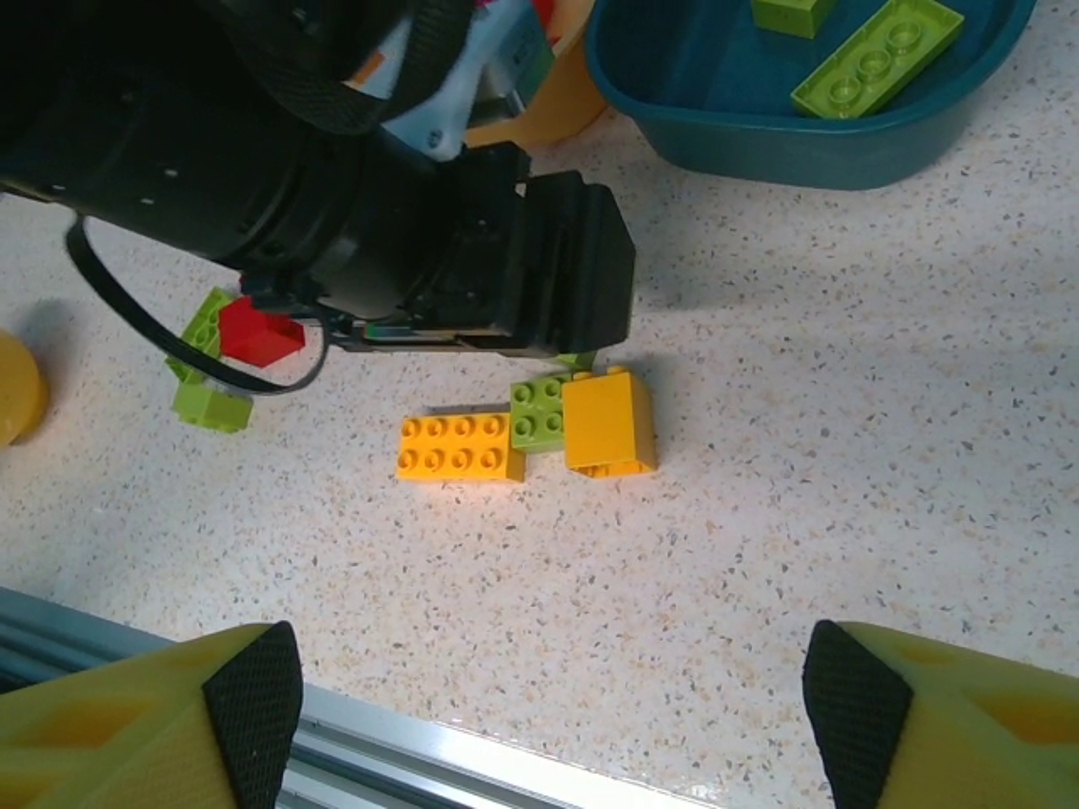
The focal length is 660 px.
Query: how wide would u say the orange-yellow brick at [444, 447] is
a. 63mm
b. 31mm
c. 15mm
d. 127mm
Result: b.
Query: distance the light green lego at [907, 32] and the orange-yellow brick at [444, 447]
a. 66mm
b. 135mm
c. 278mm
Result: c.
